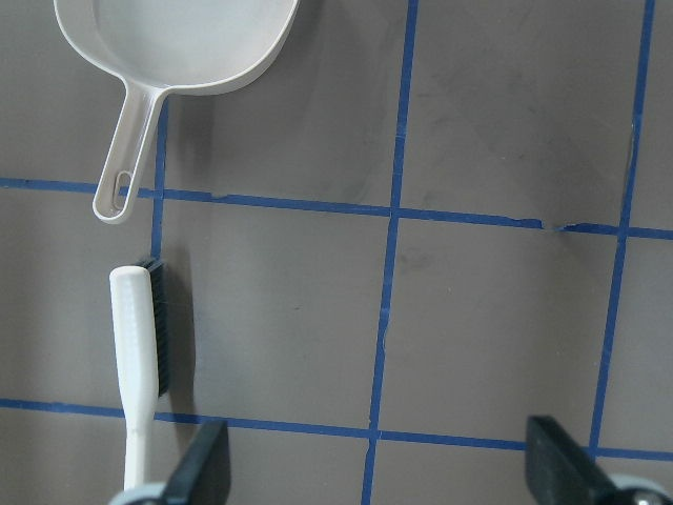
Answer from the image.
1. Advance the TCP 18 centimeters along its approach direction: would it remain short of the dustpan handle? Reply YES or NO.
YES.
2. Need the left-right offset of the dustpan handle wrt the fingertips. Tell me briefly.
My estimate is 19 centimeters to the left.
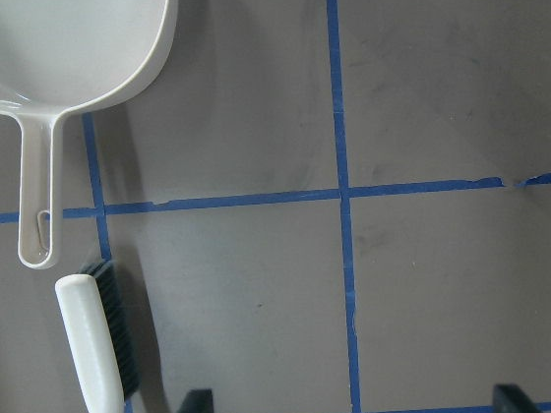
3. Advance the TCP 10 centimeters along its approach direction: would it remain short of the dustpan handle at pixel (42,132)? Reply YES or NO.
YES.
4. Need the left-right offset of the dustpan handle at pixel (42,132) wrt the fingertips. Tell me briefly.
My estimate is 25 centimeters to the left.
